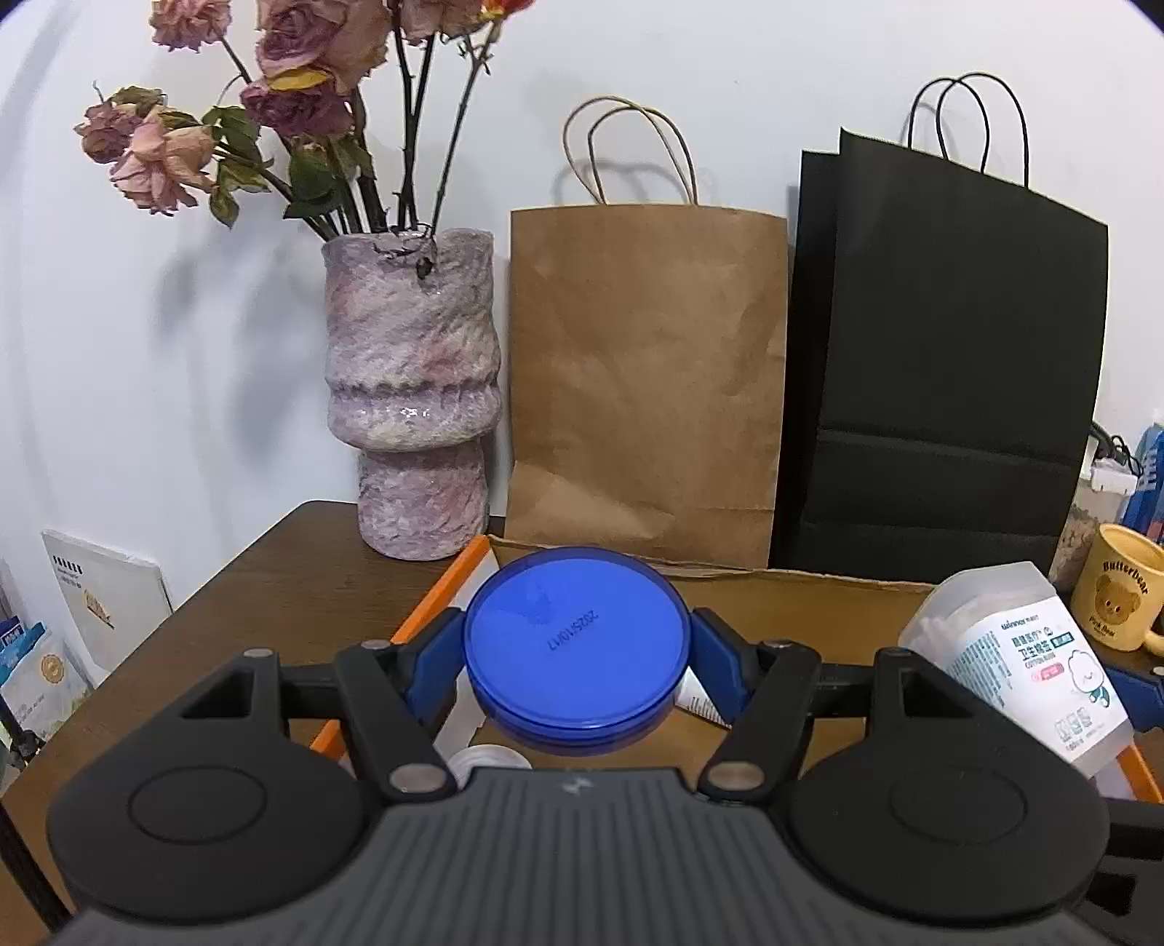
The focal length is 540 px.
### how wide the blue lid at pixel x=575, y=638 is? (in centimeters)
I'd say 6.0 centimeters.

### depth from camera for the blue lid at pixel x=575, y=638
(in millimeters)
Depth: 141 millimeters.

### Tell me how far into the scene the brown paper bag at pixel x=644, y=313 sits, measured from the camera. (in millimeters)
Estimated at 362 millimeters.

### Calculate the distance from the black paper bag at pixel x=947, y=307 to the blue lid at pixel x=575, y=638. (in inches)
Approximately 12.6 inches.

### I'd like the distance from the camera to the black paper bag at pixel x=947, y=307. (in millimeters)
Approximately 281 millimeters.

